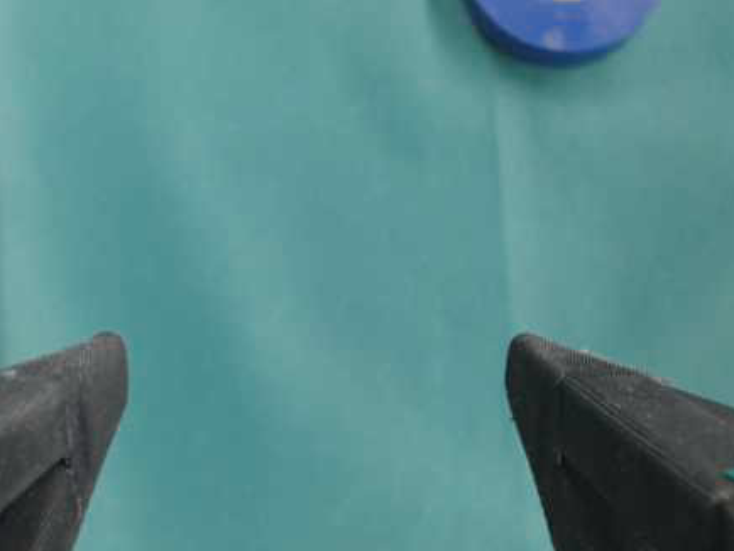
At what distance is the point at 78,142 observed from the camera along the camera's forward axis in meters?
0.396

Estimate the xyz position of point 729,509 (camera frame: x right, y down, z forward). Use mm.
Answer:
(31, 20, 94)

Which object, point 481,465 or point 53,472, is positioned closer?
point 53,472

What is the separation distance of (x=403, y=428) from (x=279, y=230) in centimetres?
8.5

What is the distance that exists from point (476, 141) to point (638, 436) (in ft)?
0.982

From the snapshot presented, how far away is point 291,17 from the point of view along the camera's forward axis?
0.409m

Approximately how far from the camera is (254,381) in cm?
38.6

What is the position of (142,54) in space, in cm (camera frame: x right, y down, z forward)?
(-8.4, -8.3, 40.3)

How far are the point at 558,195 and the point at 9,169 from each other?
204 millimetres

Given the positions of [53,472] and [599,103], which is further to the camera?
[599,103]

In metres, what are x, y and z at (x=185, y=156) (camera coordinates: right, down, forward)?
(-0.067, -0.044, 0.398)

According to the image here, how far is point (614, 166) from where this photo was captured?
1.333ft

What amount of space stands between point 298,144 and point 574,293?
0.115 meters

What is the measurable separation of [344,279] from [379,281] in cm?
1.3

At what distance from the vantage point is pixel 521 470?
1.267ft

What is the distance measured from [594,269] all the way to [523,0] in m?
0.101

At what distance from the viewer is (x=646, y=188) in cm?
40.5

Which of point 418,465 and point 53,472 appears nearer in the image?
point 53,472

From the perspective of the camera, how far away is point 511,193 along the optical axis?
0.402 meters

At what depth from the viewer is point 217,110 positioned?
0.402 m

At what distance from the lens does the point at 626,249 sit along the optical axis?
0.401m
